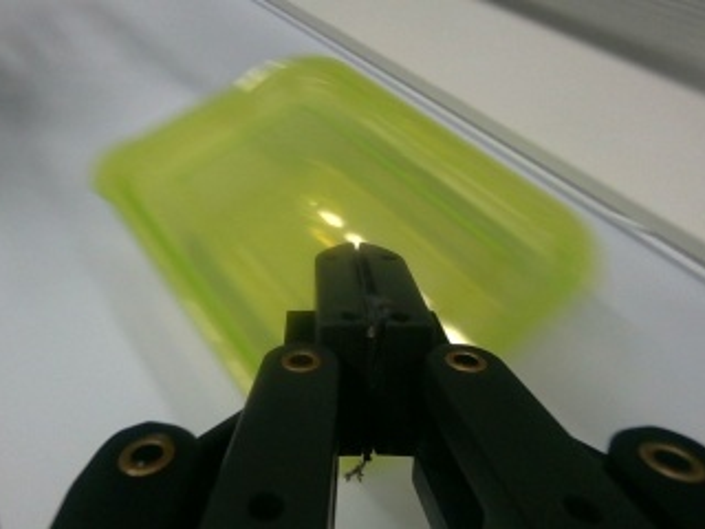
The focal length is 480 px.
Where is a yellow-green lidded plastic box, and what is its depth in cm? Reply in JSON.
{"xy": [338, 208], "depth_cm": 22.3}
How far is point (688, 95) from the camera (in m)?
0.217
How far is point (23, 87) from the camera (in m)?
0.321
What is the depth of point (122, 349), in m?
0.197
